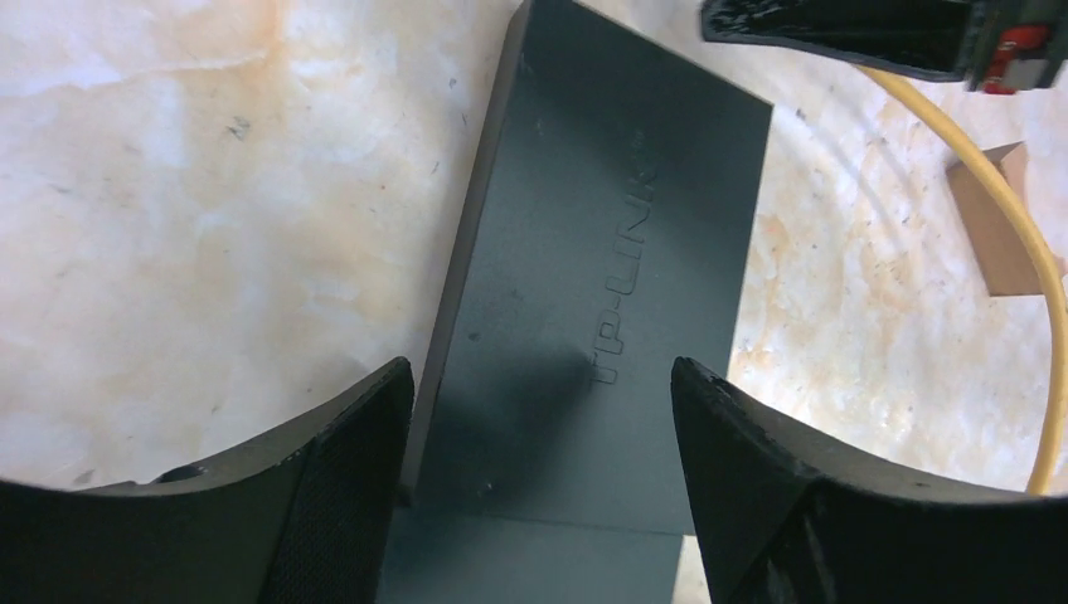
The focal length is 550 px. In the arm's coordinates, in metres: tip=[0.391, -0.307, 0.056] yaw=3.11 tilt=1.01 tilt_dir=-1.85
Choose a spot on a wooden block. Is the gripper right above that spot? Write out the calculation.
Wooden block: at (1006, 267)
Where the gripper would land: (527, 371)
Error right in the picture ≈ 0.274 m
Error up in the picture ≈ 0.051 m
Picture right, in the arm's axes = (cos(yaw), sin(yaw)) = (cos(3.11), sin(3.11)) = (-1.000, 0.032)
Picture up, in the arm's axes = (-sin(yaw), cos(yaw)) = (-0.032, -1.000)
Move = error right × picture right + error up × picture up = 0.274 × (-1.000, 0.032) + 0.051 × (-0.032, -1.000) = (-0.276, -0.042) m
Target = tip + move = (0.391, -0.307) + (-0.276, -0.042) = (0.115, -0.349) m
Length of the move = √((-0.276)² + (-0.042)²) = 0.279 m
Lined up (within 0.02 m)? 0.279 ≥ 0.02, so no
